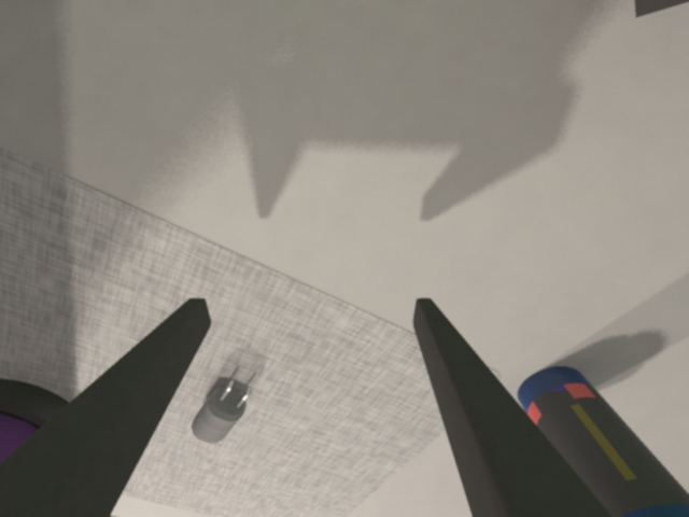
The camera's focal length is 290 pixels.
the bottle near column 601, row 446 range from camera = 6.5 inches
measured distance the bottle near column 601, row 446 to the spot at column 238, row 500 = 12.5 inches
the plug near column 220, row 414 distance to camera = 7.8 inches
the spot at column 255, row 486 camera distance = 11.2 inches
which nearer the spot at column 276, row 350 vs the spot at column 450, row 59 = the spot at column 450, row 59
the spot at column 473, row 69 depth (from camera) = 5.0 inches
